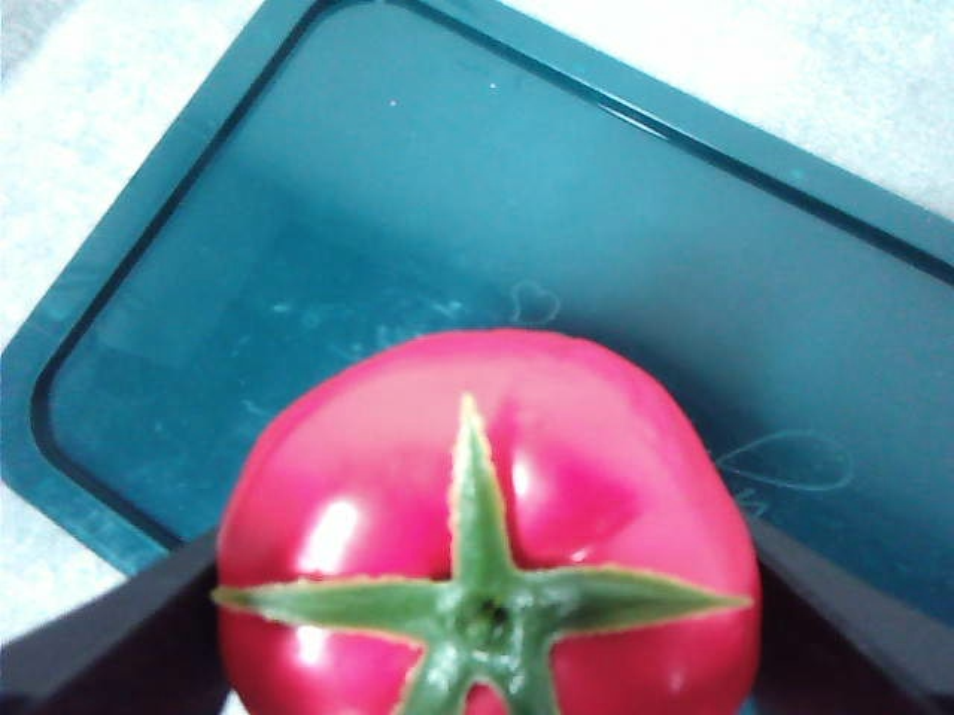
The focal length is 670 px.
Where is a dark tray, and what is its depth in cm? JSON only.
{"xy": [389, 172], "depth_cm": 16.1}
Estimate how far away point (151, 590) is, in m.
0.089
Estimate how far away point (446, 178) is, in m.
0.160
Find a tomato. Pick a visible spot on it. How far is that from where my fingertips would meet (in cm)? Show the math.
Where the fingertips would meet: at (494, 516), depth ~ 12.3 cm
Tomato: at (611, 490), depth ~ 7.4 cm
Forward = object depth - fingertip depth = 7.4 - 12.3 = -4.9 cm
Right of the fingertips ~ 1.2 cm
Down from the fingertips ~ -1.5 cm
Distance = sqrt(forward**2 + right**2 + down**2) = sqrt((-4.9)**2 + 1.2**2 + (-1.5)**2) = 5.3 cm
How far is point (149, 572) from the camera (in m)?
0.094
